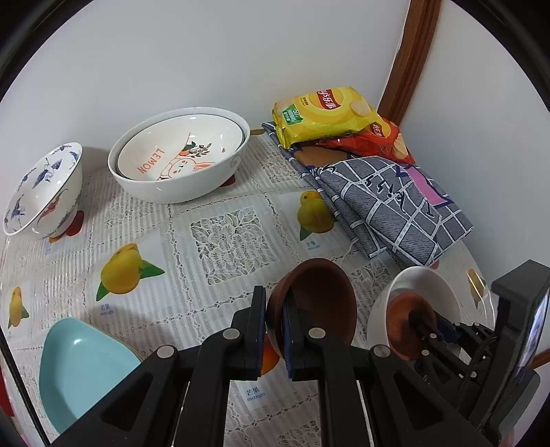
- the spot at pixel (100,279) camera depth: 175 millimeters
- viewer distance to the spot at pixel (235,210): 258 millimeters
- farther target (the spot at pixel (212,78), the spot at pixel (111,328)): the spot at pixel (212,78)
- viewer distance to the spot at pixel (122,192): 256 millimeters
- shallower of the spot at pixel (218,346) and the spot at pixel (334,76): the spot at pixel (218,346)
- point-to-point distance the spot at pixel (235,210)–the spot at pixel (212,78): 243 millimeters
